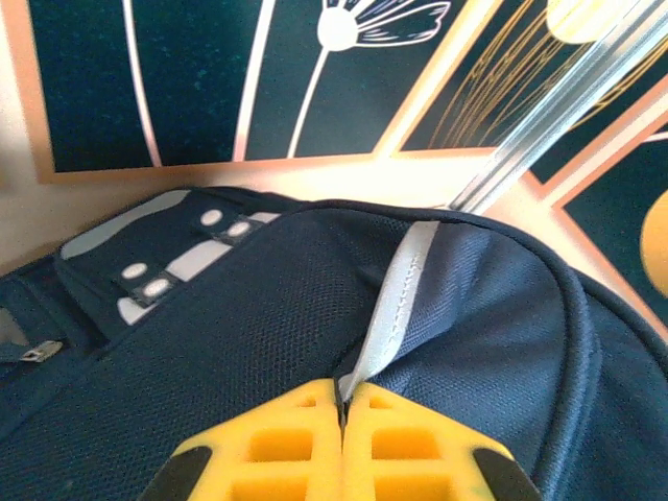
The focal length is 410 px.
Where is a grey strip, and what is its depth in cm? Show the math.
Position in the image: (402, 277)
Endpoints: (376, 304), (410, 319)
Span in the image = √((410 - 376)² + (319 - 304)²) = 37 px
Real span ≈ 1.0 cm
Distance = focal length × real span / span in the image = 410 × 1.0 / 37 = 11.1 cm
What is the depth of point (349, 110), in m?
0.391
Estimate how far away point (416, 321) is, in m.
0.112
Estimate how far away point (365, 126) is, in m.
0.424
